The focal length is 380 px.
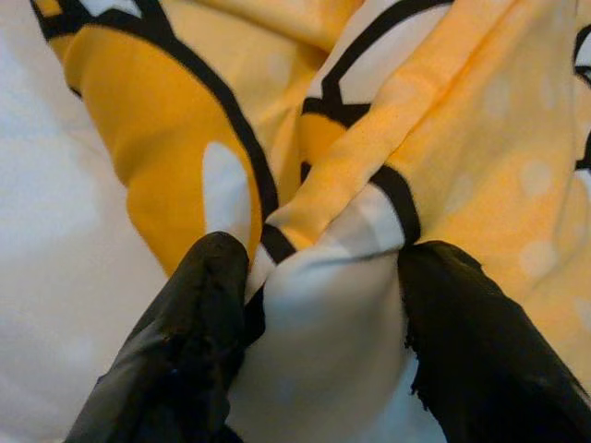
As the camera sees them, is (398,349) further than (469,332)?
Yes

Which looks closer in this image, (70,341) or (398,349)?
(398,349)

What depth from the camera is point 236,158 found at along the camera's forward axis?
0.109 m

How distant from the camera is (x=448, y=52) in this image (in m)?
0.088

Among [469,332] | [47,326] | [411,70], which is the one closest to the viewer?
[469,332]

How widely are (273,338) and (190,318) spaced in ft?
0.075

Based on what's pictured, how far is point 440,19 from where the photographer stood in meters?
0.090

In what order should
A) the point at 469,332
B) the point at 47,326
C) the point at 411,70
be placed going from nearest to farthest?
the point at 469,332
the point at 411,70
the point at 47,326

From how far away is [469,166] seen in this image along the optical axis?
0.311ft

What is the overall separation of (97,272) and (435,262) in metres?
0.107

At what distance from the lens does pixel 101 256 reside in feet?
0.416

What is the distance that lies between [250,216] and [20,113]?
3.61 inches

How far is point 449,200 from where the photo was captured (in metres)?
0.093

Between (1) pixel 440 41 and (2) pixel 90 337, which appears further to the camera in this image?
(2) pixel 90 337

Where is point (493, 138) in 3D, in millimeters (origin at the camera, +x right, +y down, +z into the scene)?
(53, -21, 98)

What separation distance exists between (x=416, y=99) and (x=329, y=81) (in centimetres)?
2.4

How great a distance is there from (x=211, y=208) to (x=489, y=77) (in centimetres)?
8.0

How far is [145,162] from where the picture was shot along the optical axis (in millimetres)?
109

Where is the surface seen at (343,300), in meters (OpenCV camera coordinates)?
(0.011, 0.018, 0.081)

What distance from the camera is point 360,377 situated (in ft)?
0.286

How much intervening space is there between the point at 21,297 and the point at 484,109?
0.150m

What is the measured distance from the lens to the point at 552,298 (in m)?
0.109

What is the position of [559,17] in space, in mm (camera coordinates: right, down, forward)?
(74, -56, 104)
